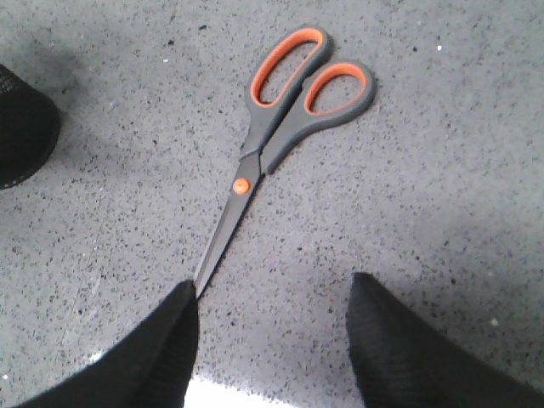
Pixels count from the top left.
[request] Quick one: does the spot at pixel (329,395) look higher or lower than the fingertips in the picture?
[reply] lower
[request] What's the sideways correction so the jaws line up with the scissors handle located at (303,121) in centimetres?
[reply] right by 2 cm
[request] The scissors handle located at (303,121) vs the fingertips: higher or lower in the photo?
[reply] higher
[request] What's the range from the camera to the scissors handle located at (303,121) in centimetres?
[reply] 26 cm
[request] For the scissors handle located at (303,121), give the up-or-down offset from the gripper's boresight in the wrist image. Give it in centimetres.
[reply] up by 2 cm
